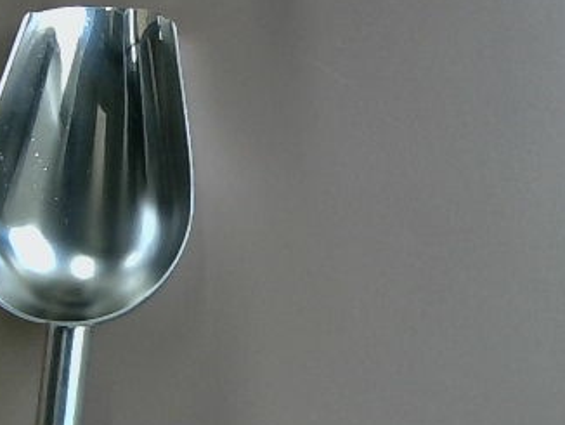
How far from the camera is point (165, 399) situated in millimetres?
364

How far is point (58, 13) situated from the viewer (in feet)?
1.146

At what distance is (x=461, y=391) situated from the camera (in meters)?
0.360

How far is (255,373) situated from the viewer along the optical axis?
363 millimetres

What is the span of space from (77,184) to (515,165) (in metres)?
0.193

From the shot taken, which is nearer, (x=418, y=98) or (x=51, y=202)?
(x=51, y=202)

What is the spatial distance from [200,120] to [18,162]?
8.3 cm

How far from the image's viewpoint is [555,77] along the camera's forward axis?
0.361 metres

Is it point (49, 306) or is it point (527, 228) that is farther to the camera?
point (527, 228)

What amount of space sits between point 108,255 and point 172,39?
0.100 m

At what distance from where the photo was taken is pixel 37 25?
348 millimetres

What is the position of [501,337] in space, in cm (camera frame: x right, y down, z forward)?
(9.6, 5.4, 36.0)

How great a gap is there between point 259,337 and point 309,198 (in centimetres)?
6.6

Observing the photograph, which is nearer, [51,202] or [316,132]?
[51,202]

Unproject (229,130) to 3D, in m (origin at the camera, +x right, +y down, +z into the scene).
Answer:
(-0.024, -0.037, 0.365)

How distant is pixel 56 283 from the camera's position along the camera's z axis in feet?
1.088

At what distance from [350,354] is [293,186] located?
79mm

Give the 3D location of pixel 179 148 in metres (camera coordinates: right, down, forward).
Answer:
(-0.044, -0.028, 0.342)

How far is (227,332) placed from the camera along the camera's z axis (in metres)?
0.364

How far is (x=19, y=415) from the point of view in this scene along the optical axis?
36.6 cm

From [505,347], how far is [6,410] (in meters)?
0.225
